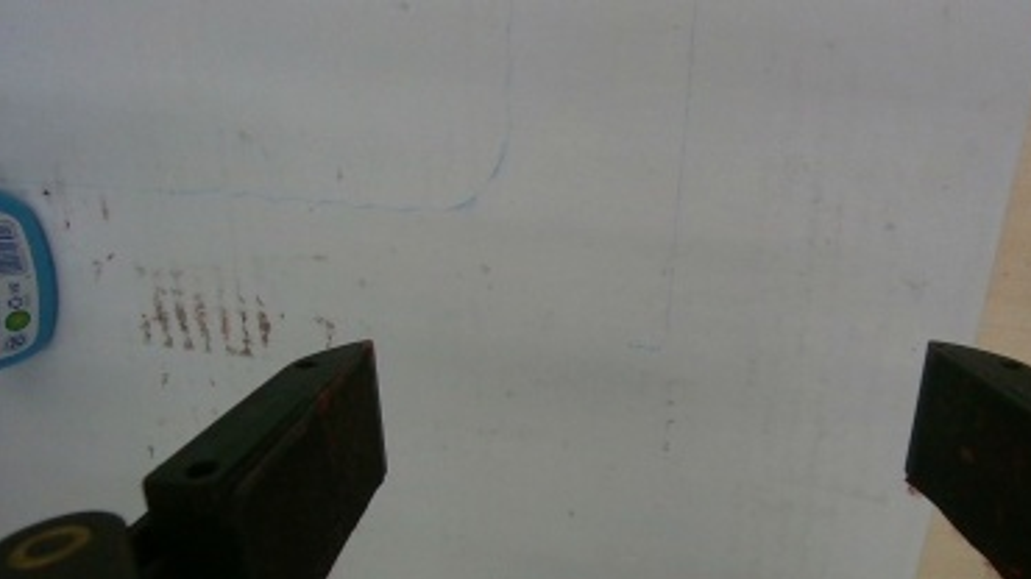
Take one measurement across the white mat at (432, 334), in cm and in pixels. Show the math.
True span ≈ 38.2 cm
Opposite edges: (54, 334), (973, 334)
Span in pixels = 973 − 54 = 919 px
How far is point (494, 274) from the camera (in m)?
0.23
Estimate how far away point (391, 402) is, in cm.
25.5
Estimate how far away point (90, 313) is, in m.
0.27
